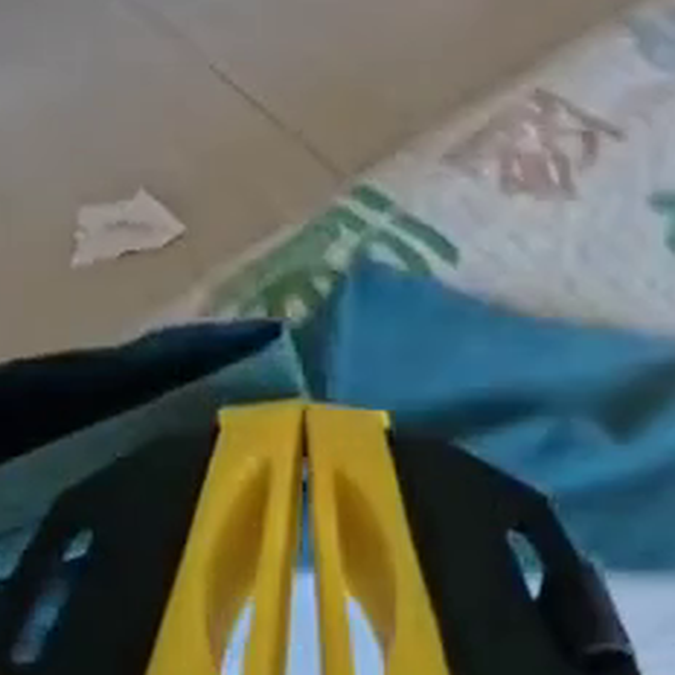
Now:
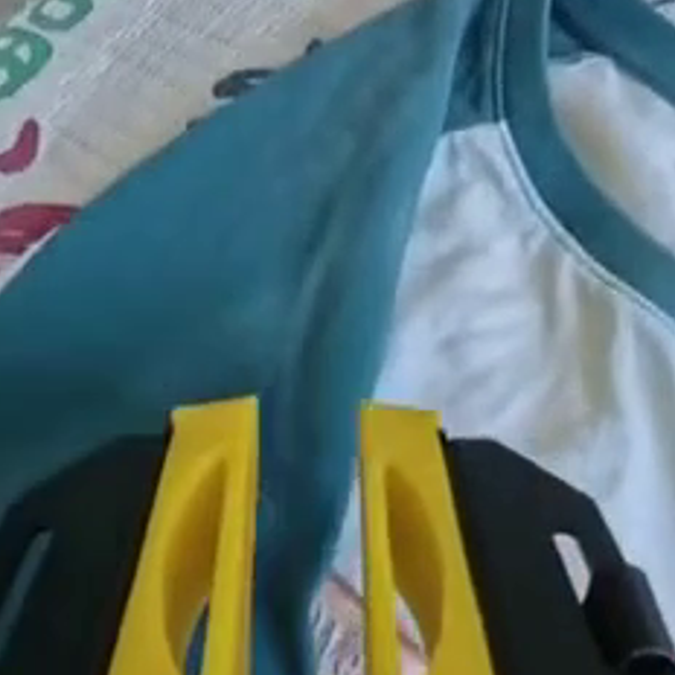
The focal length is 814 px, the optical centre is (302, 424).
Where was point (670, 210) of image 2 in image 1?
out of view
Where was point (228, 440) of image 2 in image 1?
moved
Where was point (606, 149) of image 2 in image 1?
out of view
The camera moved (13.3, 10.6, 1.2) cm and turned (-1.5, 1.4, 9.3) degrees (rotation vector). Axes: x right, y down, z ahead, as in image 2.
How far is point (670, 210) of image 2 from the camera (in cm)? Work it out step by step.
Match in image 1: out of view, so can't triangulate
Depth ≈ 22.0 cm
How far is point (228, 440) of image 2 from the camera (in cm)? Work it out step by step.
Match in image 1: it moved, so can't triangulate
Depth ≈ 10.8 cm
